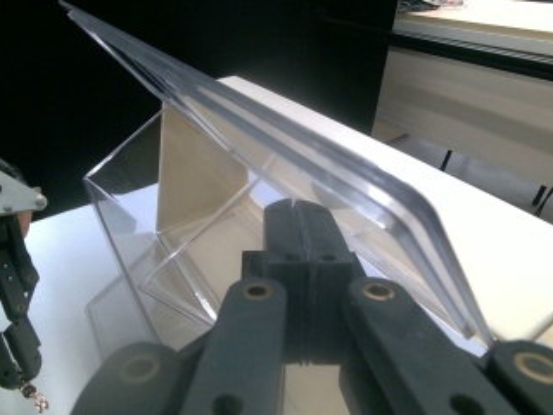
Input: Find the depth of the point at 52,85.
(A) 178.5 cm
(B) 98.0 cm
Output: (B)
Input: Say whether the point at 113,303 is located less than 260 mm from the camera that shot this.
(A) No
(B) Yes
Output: (A)
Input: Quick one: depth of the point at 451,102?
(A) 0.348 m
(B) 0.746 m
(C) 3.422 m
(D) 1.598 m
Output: (D)
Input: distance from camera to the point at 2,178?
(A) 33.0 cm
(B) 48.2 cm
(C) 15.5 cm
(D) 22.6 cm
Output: (D)
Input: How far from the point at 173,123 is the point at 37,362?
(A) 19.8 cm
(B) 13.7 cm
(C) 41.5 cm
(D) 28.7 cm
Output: (A)
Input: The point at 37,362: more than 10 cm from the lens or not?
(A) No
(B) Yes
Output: (B)
